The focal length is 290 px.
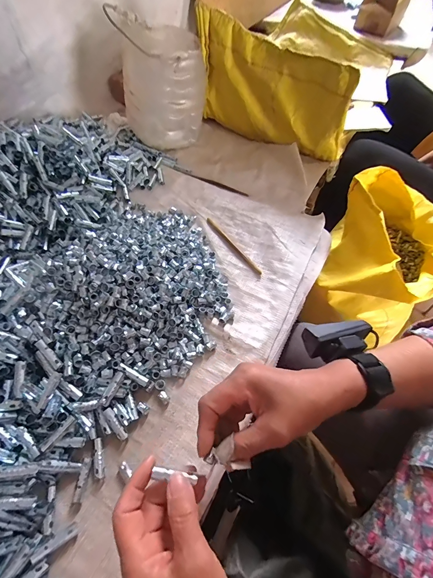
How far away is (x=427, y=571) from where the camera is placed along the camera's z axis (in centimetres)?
21.2

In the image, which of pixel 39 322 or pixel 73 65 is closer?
pixel 39 322

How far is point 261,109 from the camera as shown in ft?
1.902

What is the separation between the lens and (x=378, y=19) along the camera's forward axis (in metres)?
0.823

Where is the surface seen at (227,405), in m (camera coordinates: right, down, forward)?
(0.009, 0.097, 0.241)

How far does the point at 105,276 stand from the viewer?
14.37 inches

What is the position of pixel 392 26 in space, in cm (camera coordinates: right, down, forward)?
(51.2, -76.6, 83.7)

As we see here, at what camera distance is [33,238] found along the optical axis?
430 millimetres

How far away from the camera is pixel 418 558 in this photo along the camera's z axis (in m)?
0.222

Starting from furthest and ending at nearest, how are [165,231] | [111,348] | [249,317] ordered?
[165,231]
[249,317]
[111,348]

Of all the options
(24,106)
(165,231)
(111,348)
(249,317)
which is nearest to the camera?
(111,348)

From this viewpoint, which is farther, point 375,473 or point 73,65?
point 73,65

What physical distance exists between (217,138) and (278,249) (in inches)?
13.43

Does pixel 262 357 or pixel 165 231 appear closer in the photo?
pixel 262 357

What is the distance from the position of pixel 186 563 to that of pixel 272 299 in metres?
0.308

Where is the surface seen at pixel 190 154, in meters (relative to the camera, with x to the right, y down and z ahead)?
(-0.055, -0.291, 0.619)

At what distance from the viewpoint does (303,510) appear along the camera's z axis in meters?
0.470

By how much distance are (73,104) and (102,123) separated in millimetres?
65

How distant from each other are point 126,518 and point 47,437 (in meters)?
0.135

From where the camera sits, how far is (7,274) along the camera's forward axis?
38.9 centimetres

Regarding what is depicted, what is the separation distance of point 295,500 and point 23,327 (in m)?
0.493

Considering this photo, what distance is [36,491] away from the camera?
288 mm

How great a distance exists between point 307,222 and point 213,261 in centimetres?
19.8
